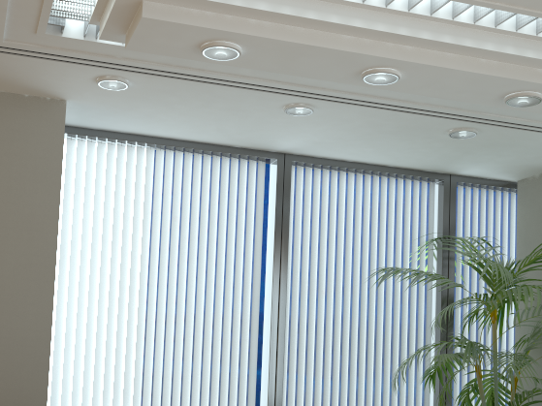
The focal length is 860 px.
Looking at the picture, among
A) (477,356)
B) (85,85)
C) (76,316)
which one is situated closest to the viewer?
(85,85)

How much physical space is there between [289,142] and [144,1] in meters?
2.96

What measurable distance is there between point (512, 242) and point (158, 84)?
403cm

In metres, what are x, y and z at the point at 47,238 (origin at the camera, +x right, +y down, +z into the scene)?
(-1.57, 0.25, 5.97)

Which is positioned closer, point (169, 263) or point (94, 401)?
point (94, 401)

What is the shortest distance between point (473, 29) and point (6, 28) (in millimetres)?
2604

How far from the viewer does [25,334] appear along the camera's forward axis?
5796mm

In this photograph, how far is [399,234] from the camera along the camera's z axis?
25.7ft

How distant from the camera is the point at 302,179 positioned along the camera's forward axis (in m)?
7.58

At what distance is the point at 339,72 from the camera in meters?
4.95

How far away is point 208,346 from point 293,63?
9.81 feet

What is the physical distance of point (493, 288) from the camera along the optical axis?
694cm

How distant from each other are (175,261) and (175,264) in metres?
0.03

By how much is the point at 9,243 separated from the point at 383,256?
3.39 metres

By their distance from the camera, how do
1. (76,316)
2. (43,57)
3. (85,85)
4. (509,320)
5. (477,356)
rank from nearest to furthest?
(43,57), (85,85), (477,356), (76,316), (509,320)

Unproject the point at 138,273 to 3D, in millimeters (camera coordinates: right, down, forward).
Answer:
(-1091, 579, 6961)

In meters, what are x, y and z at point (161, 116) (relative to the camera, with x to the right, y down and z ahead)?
(-0.83, -0.65, 6.52)

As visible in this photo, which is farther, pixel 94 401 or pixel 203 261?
pixel 203 261

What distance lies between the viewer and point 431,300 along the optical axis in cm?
782

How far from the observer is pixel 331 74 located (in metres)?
4.99

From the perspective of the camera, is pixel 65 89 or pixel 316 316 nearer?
pixel 65 89

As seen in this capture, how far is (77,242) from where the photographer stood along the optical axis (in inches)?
268

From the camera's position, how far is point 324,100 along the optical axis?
600 centimetres
